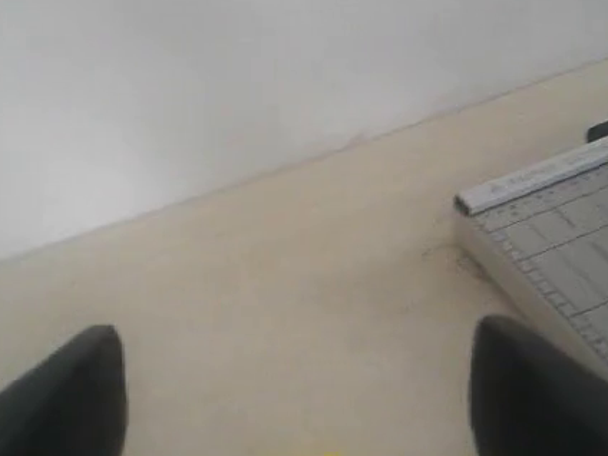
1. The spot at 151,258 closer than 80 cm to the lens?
Yes.
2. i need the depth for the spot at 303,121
58.5 cm.
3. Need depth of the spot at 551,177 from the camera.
49.3 cm.
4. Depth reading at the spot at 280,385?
44.6 cm.
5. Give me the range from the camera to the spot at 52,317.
51.2 cm.
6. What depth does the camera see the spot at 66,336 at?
49.7 cm.
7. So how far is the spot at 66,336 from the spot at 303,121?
25.5 cm.
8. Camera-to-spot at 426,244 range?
52.1 cm.
